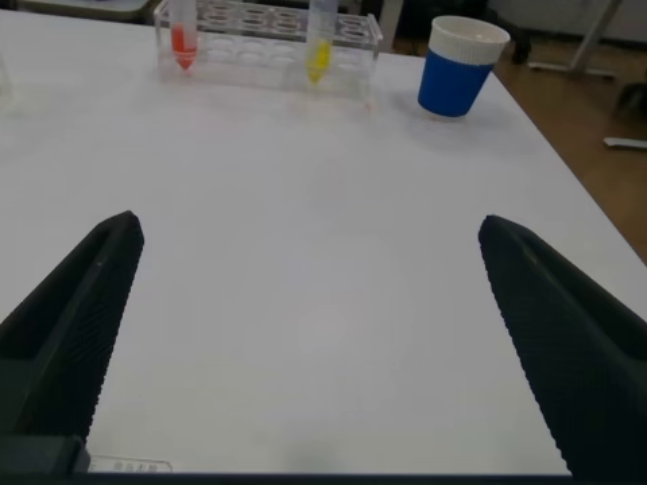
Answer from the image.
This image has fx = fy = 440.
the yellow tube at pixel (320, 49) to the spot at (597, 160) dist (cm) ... 204.0
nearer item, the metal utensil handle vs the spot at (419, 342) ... no metal utensil handle in view
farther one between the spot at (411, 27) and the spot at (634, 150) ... spot at (411, 27)
